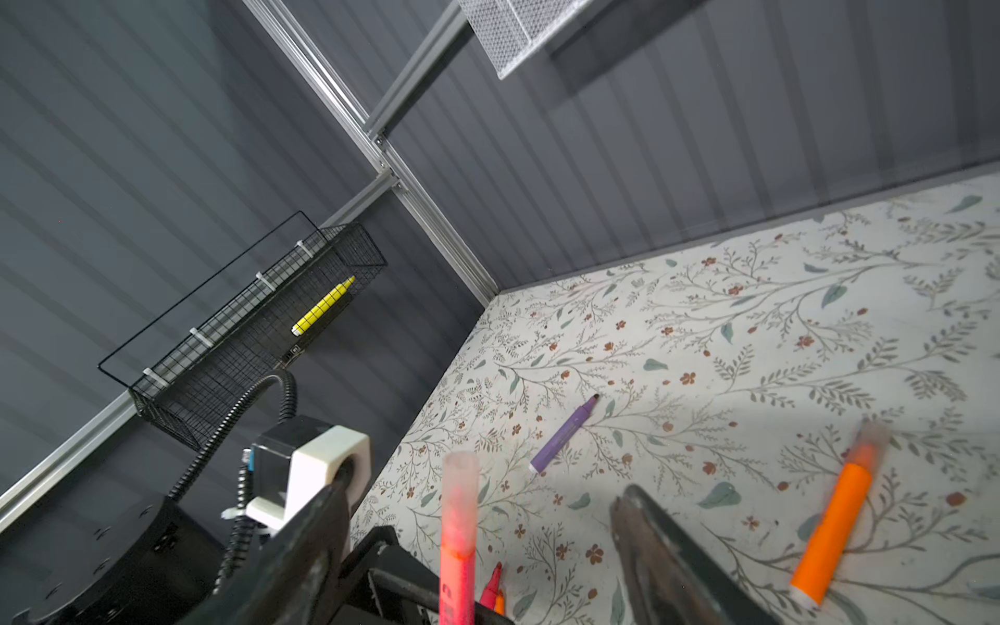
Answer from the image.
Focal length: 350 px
Report the distance the translucent pinkish cap at (460, 483) lies ahead of the fingertips along the gripper's heading. Use cm. Answer in JSON.
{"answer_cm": 3}
In this image, is the purple pen less than 18 centimeters from the tips of the fingers? Answer in JSON.
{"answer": false}
